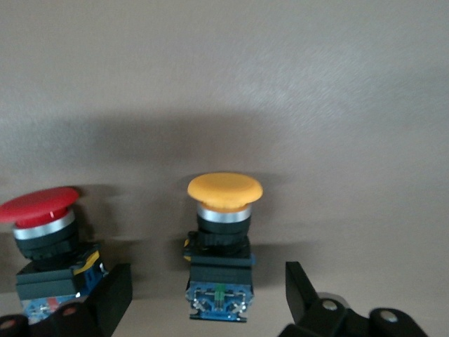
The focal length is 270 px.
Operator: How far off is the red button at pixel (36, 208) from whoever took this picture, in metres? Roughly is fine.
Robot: ~0.14 m
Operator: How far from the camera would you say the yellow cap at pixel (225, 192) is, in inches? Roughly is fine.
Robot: ~5 in
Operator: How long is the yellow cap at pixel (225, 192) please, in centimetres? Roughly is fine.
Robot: ~4 cm
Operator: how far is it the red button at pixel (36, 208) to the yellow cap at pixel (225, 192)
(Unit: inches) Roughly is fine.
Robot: ~4 in
